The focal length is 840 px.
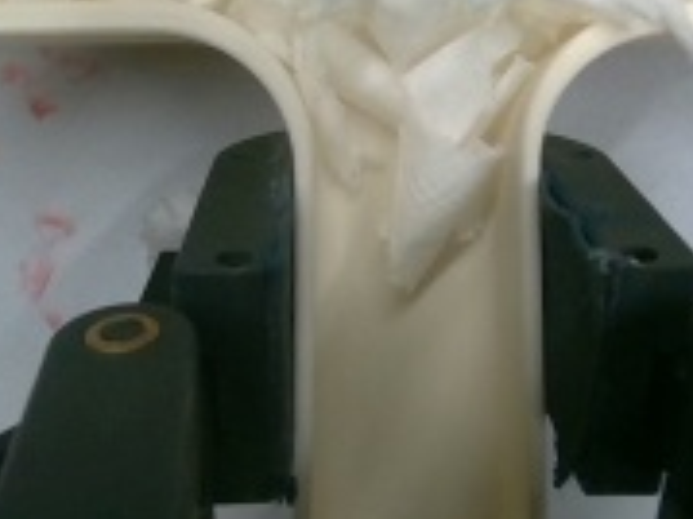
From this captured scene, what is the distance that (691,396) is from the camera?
2.72 inches

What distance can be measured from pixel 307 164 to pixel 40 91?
0.153 feet

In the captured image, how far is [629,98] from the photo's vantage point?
10.9 centimetres

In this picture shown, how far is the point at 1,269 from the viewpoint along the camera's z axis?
0.112m

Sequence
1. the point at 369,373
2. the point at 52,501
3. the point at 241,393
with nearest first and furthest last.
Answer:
1. the point at 52,501
2. the point at 241,393
3. the point at 369,373

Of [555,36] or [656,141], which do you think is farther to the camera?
[656,141]

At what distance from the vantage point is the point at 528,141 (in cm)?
8.4

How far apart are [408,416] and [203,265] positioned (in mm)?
35

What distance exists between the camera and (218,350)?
69mm

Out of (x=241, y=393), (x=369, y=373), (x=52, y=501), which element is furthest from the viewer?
(x=369, y=373)

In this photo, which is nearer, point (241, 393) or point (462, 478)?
point (241, 393)

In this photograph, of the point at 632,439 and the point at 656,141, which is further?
the point at 656,141

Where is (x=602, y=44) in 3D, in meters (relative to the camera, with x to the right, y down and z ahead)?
(0.026, -0.022, 0.086)

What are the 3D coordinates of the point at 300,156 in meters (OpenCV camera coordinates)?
(-0.004, -0.010, 0.083)

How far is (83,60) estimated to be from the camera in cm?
11.0

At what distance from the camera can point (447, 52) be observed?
86 mm

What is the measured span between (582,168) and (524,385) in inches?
0.91

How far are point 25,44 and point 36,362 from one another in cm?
4.2

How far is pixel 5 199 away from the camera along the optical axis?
111 millimetres

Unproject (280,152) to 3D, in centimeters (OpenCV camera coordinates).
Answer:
(-0.7, -1.1, 8.8)

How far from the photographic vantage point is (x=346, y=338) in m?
0.092

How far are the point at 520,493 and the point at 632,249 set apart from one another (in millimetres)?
30
